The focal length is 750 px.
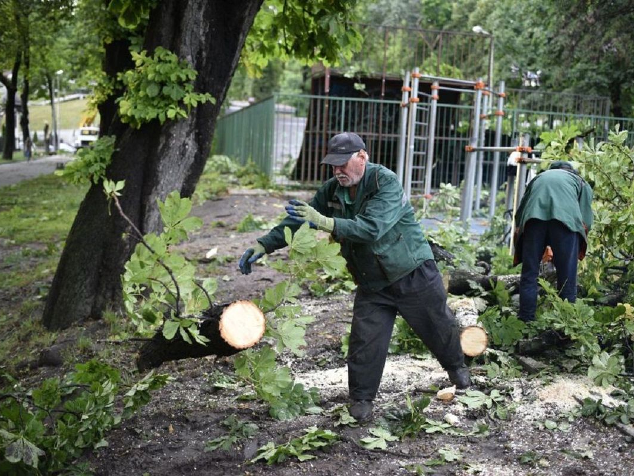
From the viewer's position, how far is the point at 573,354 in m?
5.76

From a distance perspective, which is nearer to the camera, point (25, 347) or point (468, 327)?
point (468, 327)

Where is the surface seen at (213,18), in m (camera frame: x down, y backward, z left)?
(-2.11, -7.27, 0.99)

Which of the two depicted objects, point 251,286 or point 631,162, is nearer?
point 631,162

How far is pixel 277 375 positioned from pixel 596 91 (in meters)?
23.9

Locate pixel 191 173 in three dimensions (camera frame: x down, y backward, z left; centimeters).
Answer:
(-65, -759, 126)

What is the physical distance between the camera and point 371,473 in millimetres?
4152

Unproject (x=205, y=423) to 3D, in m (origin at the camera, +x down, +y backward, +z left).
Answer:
(1.19, -4.85, 0.72)

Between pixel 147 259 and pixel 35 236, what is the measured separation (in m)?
10.5

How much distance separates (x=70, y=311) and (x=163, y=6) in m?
3.12

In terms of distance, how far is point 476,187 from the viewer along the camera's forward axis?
49.4 ft

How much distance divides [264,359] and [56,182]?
2287 centimetres

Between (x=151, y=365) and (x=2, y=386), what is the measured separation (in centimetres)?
180

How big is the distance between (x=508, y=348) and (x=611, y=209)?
199cm

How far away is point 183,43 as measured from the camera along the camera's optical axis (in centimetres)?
720

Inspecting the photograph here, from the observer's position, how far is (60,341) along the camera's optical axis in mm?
7144

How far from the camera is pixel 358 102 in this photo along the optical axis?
19392 millimetres

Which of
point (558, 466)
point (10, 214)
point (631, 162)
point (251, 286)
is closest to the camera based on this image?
point (558, 466)

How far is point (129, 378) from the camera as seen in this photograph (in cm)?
593

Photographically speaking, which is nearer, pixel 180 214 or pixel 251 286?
pixel 180 214

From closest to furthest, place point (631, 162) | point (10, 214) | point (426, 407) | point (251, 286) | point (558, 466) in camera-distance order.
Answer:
point (558, 466), point (426, 407), point (631, 162), point (251, 286), point (10, 214)

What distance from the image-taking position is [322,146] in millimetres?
17516

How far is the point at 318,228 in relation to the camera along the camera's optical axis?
15.2ft
